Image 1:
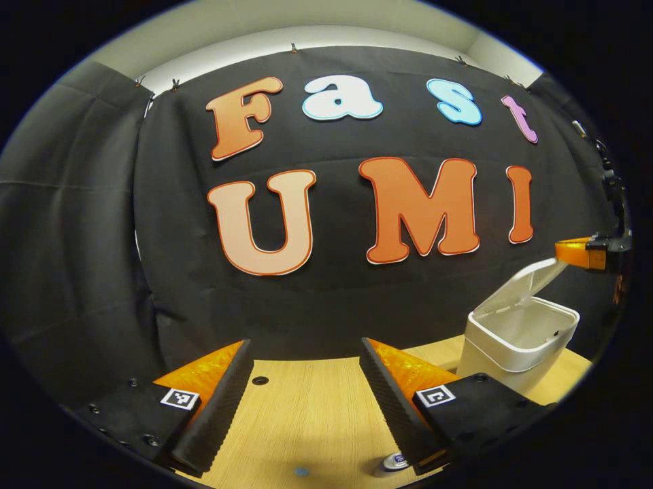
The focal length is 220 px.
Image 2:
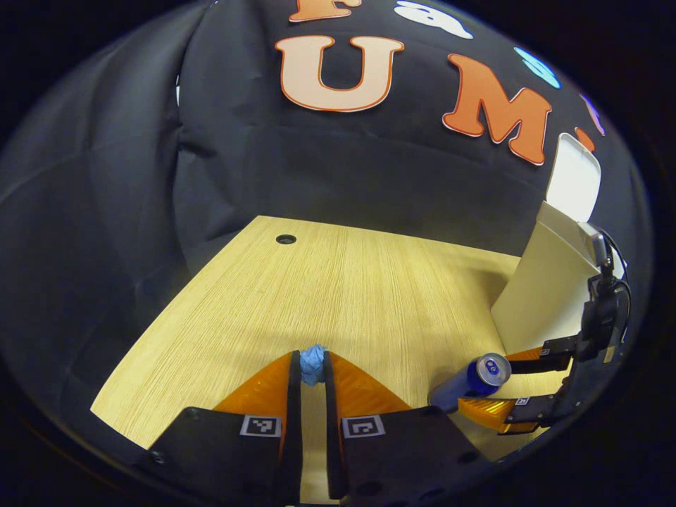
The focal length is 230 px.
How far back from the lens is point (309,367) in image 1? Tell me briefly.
576 millimeters from the camera.
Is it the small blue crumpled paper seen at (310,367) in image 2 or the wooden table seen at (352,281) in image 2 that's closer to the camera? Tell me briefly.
Going with the small blue crumpled paper.
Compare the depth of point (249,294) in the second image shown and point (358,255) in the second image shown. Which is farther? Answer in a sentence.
Point (358,255) in the second image shown, it's more distant.
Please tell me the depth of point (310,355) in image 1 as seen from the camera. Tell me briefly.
Maybe 605 millimeters.
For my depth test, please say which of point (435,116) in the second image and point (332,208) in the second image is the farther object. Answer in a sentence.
Point (332,208) in the second image lies farther out.
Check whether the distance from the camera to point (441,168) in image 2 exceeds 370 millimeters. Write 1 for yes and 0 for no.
1
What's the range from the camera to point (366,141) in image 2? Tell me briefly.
Depth: 481 millimeters.
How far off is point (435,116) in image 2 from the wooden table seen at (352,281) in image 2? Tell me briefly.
~485 millimeters
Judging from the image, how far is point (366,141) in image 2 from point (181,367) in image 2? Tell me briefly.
Around 621 millimeters, point to point.
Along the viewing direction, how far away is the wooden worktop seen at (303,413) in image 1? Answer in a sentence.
I'd estimate 362 millimeters.
